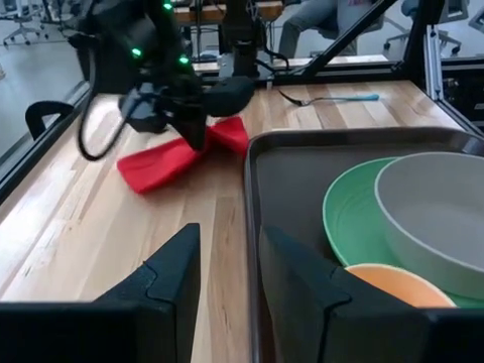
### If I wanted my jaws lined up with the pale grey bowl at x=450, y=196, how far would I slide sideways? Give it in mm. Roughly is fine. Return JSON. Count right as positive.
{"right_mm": 272}

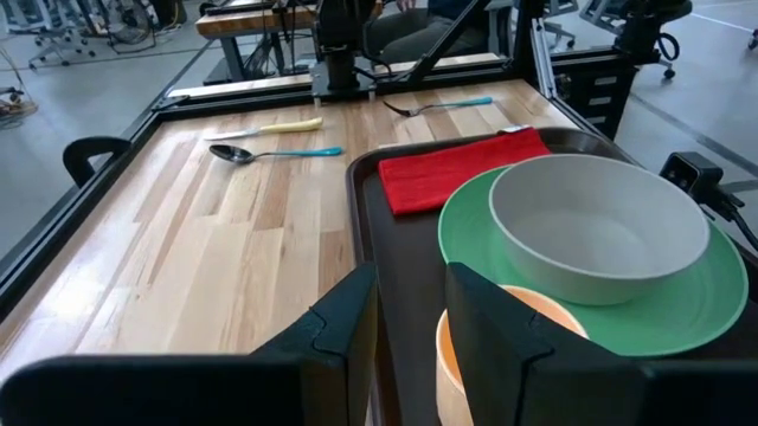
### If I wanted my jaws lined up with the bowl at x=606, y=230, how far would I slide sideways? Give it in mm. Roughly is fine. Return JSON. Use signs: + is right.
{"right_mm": 219}

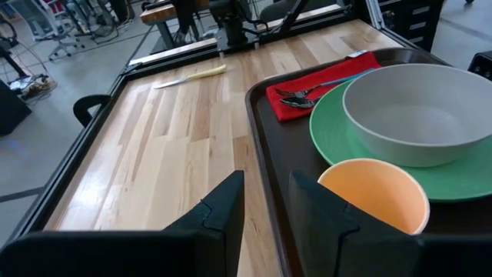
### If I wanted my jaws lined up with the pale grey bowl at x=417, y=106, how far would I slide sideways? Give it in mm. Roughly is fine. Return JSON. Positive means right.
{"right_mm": 245}

